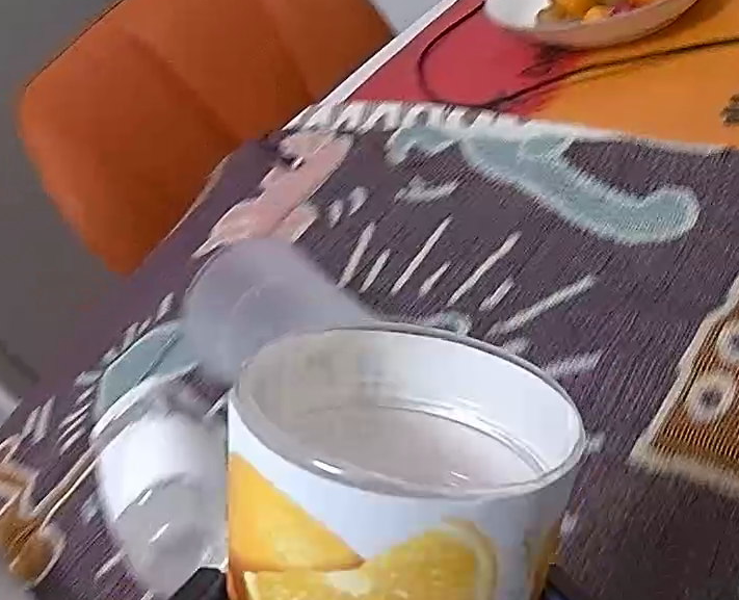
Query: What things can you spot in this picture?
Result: Cups, a bowl, a chair, a patterned cloth
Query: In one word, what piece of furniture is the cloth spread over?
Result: Table
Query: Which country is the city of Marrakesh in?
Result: Marrakesh is in Morocco.
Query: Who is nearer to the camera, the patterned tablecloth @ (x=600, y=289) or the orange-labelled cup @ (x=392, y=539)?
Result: The orange-labelled cup.
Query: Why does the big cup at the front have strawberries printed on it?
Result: It doesn't; those are orange slices.
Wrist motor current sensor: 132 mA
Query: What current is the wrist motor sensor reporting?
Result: The wrist motor sensor reports 132 mA.
